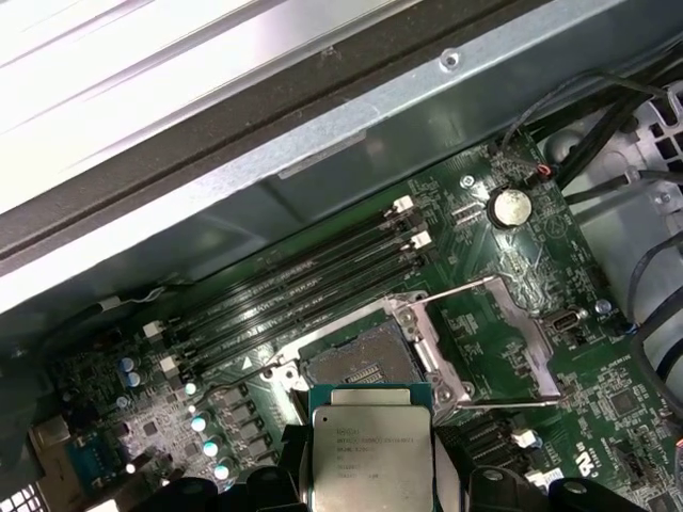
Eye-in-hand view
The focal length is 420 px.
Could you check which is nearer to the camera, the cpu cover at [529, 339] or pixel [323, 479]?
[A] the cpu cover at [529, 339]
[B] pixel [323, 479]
[B] pixel [323, 479]
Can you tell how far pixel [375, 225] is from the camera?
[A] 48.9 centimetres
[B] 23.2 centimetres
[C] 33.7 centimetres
[B] 23.2 centimetres
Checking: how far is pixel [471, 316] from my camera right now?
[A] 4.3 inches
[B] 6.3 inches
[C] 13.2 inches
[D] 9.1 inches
[D] 9.1 inches
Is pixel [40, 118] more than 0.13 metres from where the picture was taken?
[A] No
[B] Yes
[B] Yes
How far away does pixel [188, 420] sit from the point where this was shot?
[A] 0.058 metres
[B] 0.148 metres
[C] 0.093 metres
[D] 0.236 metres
[D] 0.236 metres
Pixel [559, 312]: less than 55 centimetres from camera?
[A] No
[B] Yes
[B] Yes
